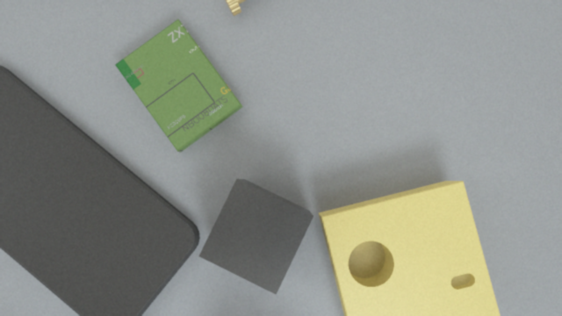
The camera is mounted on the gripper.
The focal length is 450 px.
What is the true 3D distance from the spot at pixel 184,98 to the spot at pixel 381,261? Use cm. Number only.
13.5
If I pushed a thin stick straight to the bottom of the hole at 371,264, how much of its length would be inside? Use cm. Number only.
2.0
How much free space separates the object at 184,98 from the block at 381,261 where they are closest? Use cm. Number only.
7.1
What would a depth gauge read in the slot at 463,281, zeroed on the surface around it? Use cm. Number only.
0.5
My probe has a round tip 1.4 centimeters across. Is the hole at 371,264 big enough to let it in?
Yes
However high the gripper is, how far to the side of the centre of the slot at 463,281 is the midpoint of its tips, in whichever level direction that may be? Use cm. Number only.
8.8
